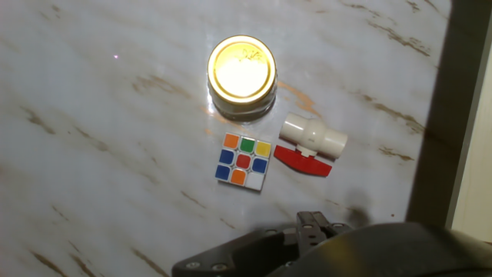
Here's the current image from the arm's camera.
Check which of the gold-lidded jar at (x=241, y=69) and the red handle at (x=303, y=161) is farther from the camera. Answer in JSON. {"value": "red handle"}
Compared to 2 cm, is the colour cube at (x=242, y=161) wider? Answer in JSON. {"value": true}
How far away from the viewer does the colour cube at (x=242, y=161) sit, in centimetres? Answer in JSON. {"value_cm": 38.6}
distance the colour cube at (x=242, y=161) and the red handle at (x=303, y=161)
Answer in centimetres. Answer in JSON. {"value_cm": 8.4}
